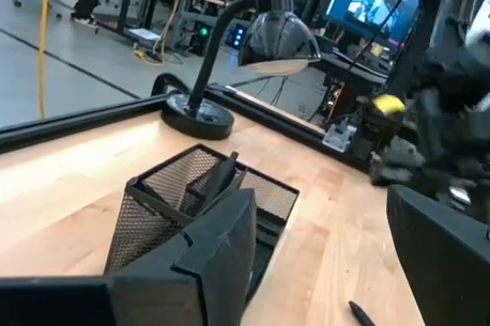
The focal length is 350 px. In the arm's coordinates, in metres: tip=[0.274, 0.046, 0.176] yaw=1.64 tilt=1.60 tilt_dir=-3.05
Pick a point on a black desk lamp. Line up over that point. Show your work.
Black desk lamp: at (262, 43)
Where the gripper would land: below the picture
Gap right in the picture ≈ -0.056 m
Gap up in the picture ≈ 0.419 m
Picture right, in the arm's axes = (cos(yaw), sin(yaw)) = (cos(1.64), sin(1.64)) = (-0.069, 0.998)
Picture up, in the arm's axes = (-sin(yaw), cos(yaw)) = (-0.998, -0.069)
Move = gap right × picture right + gap up × picture up = -0.056 × (-0.069, 0.998) + 0.419 × (-0.998, -0.069) = (-0.414, -0.085) m
Target = tip + move = (0.274, 0.046) + (-0.414, -0.085) = (-0.140, -0.039) m
Distance to move = √((-0.414)² + (-0.085)²) = 0.423 m
Lined up before the move (within 0.02 m)? 0.423 ≥ 0.02, so no
